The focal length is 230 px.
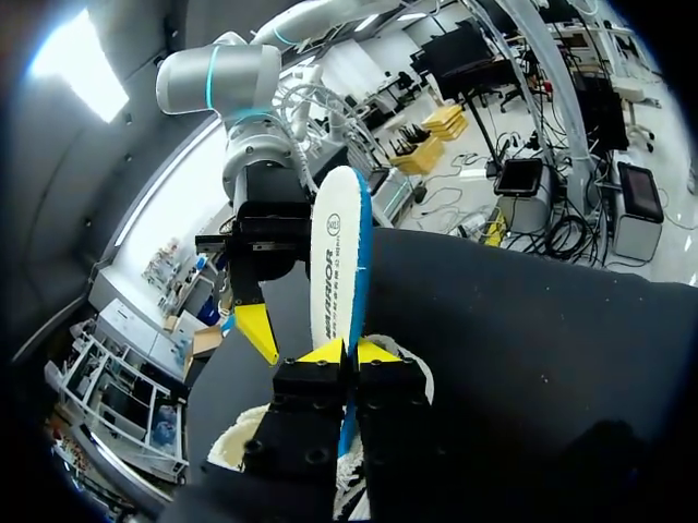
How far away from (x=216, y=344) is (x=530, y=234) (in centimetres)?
171.6

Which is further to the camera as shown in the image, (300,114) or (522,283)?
(300,114)

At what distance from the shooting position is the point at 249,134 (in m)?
0.228

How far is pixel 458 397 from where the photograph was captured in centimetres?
13.9

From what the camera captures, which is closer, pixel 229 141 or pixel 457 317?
pixel 457 317

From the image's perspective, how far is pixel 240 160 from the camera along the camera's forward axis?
212 millimetres

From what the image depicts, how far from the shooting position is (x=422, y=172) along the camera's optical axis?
1979 millimetres

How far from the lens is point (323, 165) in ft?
3.984

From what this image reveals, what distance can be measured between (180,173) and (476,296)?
5024 mm

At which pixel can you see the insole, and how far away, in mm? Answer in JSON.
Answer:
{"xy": [336, 263], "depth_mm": 121}

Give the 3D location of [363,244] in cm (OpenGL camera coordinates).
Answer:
(0.6, 0.5, -10.7)

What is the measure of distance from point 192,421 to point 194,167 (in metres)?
4.706

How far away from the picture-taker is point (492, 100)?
2160mm

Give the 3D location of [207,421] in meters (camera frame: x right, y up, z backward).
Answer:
(-0.312, -0.359, -0.329)

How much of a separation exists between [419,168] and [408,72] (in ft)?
17.211

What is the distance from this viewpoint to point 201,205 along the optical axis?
3.803 meters

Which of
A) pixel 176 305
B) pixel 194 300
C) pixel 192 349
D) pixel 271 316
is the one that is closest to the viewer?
pixel 271 316

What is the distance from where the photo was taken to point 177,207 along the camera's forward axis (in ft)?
11.562
